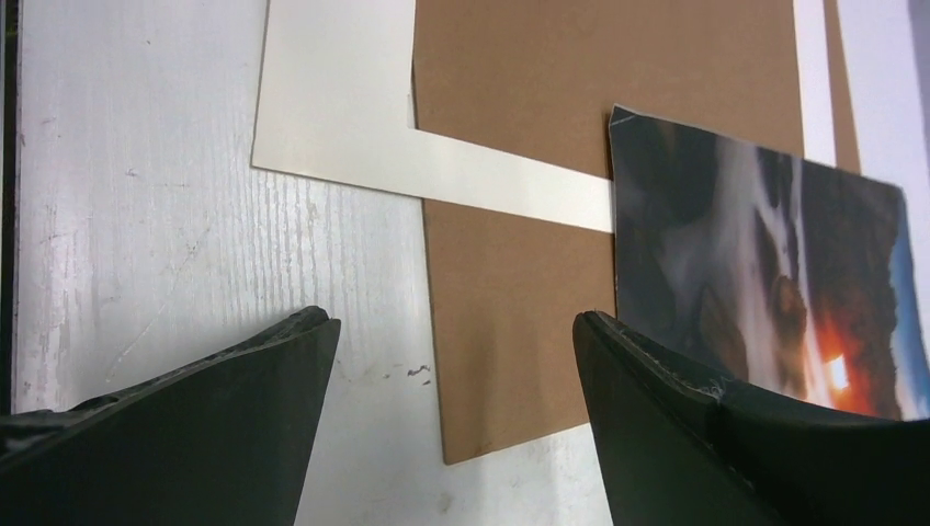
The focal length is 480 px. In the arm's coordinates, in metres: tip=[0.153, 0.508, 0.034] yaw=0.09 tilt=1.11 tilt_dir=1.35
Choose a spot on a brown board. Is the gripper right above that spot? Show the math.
Brown board: pixel (528, 65)
Going straight down, the gripper lands at: (416, 322)
Error right in the image ~ 0.050 m
Error up in the image ~ 0.114 m
Image right, in the arm's axes = (cos(yaw), sin(yaw)) = (cos(0.09), sin(0.09)) = (0.996, 0.090)
Image up, in the arm's axes = (-sin(yaw), cos(yaw)) = (-0.090, 0.996)
Move = error right * image right + error up * image up = 0.050 * (0.996, 0.090) + 0.114 * (-0.090, 0.996) = (0.040, 0.118) m
Target = tip + move = (0.153, 0.508) + (0.040, 0.118) = (0.193, 0.626) m
Length of the move = sqrt(0.040**2 + 0.118**2) = 0.125 m
Lined up (within 0.02 m)? 0.125 >= 0.02, so no
